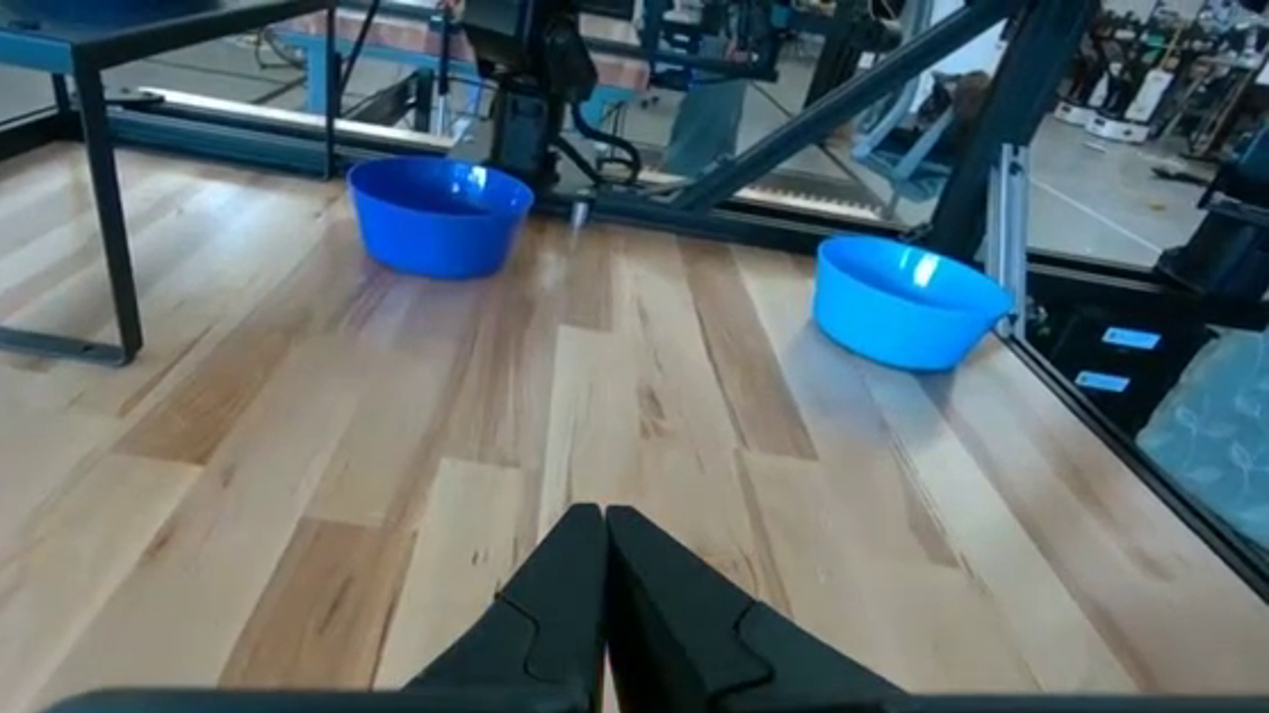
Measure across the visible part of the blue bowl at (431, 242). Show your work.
Actual size ≈ 10.0 cm
Edge pixels: (356, 206), (518, 229)
Size in the image = √((518 - 356)² + (229 - 206)²) = 164 px
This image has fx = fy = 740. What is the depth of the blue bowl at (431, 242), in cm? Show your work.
Depth = focal length × actual size / size in the image = 740 × 10.0 / 164 = 45.1 cm
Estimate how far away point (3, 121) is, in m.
0.53
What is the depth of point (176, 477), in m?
0.28
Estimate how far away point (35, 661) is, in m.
0.21
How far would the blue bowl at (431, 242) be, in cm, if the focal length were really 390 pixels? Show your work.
Depth = focal length × actual size / size in the image = 390 × 10.0 / 164 = 23.8 cm
